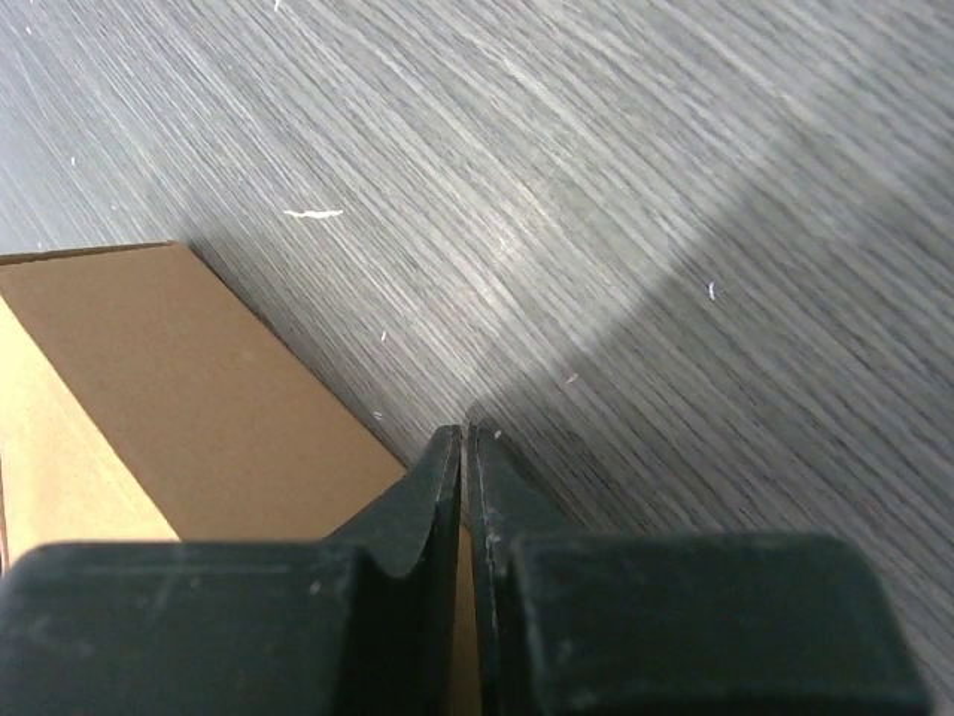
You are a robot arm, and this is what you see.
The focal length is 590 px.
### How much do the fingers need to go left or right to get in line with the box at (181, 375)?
The left/right gap between the gripper fingers and the box at (181, 375) measures 7.8 cm to the left.

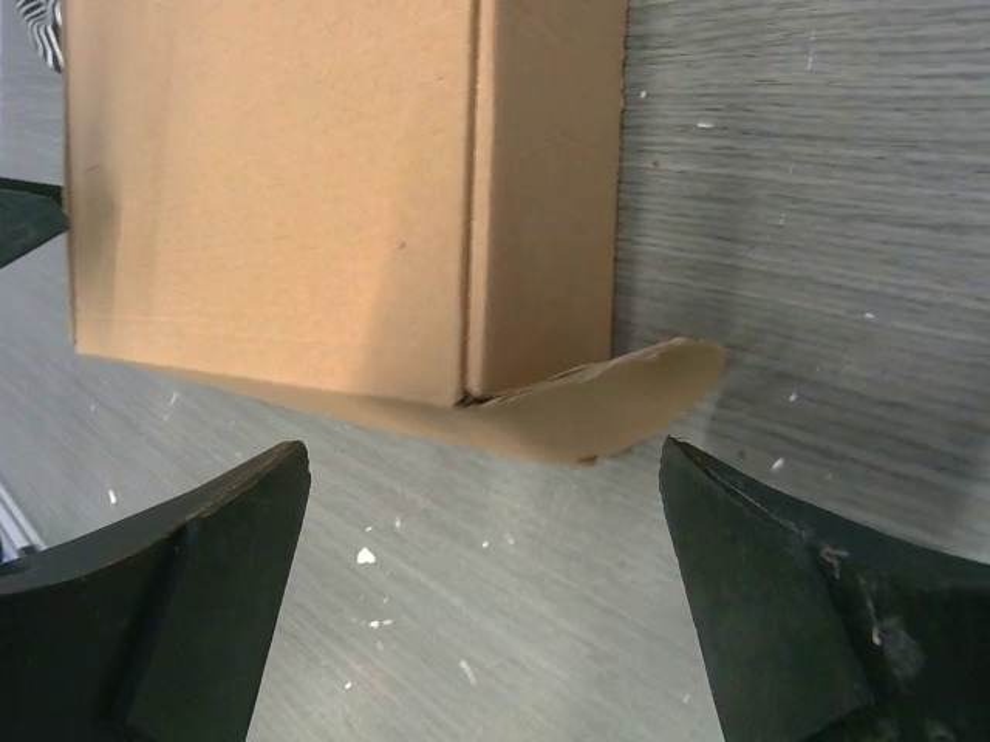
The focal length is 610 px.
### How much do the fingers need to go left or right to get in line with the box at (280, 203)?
The left/right gap between the gripper fingers and the box at (280, 203) measures 5.6 cm to the left.

